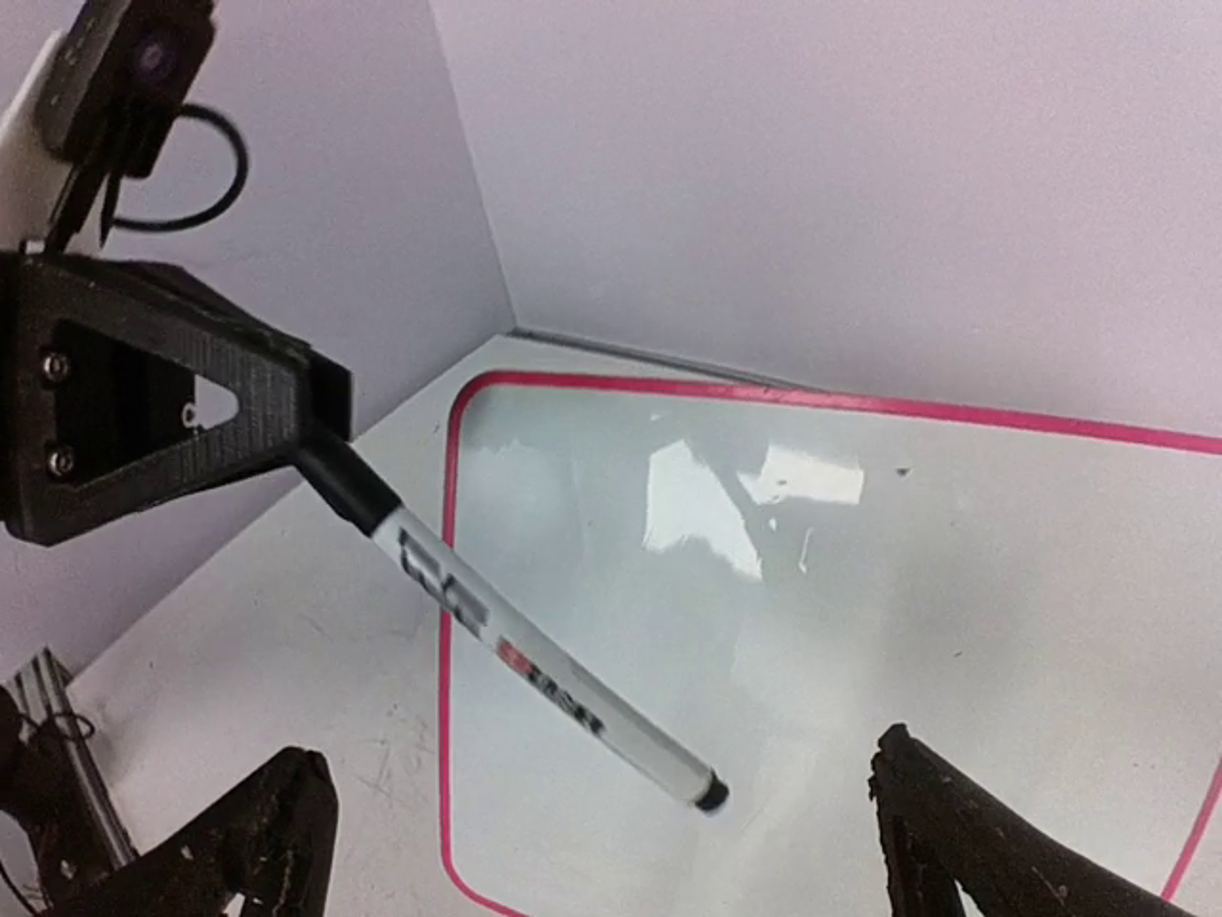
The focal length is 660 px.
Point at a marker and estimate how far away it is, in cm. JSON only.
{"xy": [329, 463], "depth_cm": 12.9}
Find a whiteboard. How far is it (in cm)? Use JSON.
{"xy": [795, 572], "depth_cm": 22.8}
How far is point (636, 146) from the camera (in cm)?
63.3
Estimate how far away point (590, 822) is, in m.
0.27
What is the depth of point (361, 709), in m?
0.45
